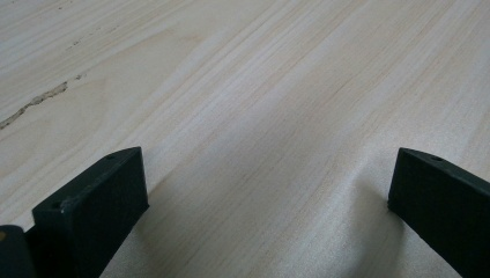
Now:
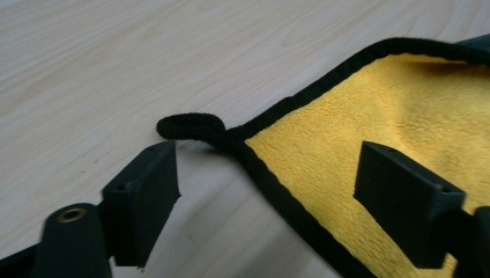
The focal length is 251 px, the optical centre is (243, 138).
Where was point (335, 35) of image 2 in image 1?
out of view
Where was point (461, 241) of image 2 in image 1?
on the gripper
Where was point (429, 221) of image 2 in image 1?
on the gripper
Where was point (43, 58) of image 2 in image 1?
out of view
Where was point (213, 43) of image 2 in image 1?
out of view
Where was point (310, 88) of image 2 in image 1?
out of view
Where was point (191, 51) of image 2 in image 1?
out of view
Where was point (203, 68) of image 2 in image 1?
out of view
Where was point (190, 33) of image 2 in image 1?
out of view
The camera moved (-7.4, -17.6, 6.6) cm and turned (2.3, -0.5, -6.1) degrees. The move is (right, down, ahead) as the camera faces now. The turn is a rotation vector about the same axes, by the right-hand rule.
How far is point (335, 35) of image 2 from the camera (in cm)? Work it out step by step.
In image 1: out of view, so can't triangulate
Depth by eye ≈ 18.8 cm
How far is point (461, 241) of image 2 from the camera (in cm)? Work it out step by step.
In image 1: it moves with the camera, so can't triangulate
Depth by eye ≈ 6.3 cm
